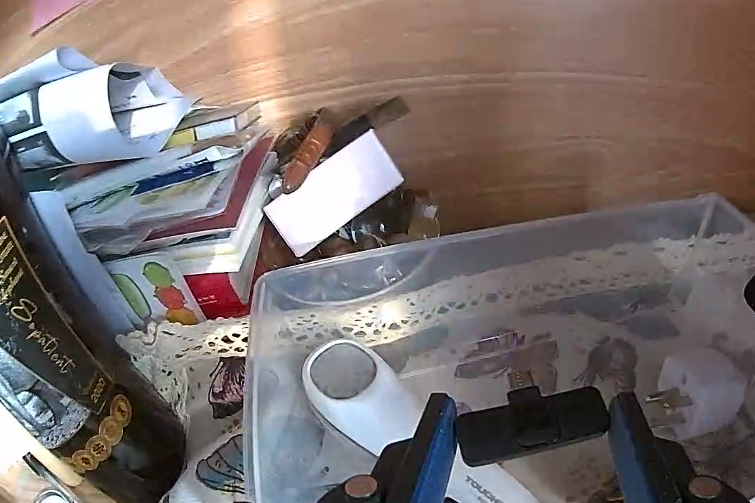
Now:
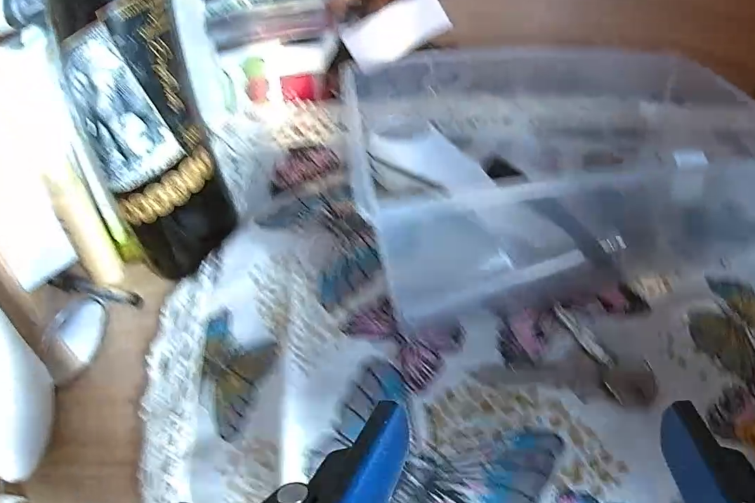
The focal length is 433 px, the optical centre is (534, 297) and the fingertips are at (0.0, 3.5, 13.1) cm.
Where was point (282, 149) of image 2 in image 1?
[216, 358]
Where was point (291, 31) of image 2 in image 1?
[187, 229]
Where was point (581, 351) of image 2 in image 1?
out of view
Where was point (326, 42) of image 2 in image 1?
[242, 226]
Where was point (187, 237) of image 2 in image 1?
[128, 474]
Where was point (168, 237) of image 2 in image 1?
[110, 477]
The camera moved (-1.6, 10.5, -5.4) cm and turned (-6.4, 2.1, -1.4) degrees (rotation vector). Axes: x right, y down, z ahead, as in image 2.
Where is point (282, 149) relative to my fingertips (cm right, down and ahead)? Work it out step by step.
In image 1: (216, 358)
Lens distortion: too large to triangulate
Depth ≈ 23.2 cm
Right of the camera ≈ -16.2 cm
Down from the camera ≈ -9.5 cm
Offset = (right, down, depth) - fingertips = (-16.2, -9.5, 23.2) - (0.0, 3.5, 13.1) = (-16.2, -13.0, 10.1) cm
Would the fingertips close on that exact spot? no
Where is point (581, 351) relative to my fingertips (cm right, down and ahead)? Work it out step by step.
In image 1: out of view, so can't triangulate
Depth ≈ 18.6 cm
Right of the camera = (x - centre x) · depth / focal length = (581 - 534) · 18.6 / 433 = 2.0 cm
Down from the camera = (y - centre y) · depth / focal length = (351 - 297) · 18.6 / 433 = 2.3 cm
Offset = (right, down, depth) - fingertips = (2.0, 2.3, 18.6) - (0.0, 3.5, 13.1) = (2.0, -1.2, 5.5) cm
Would the fingertips close on that exact spot? no
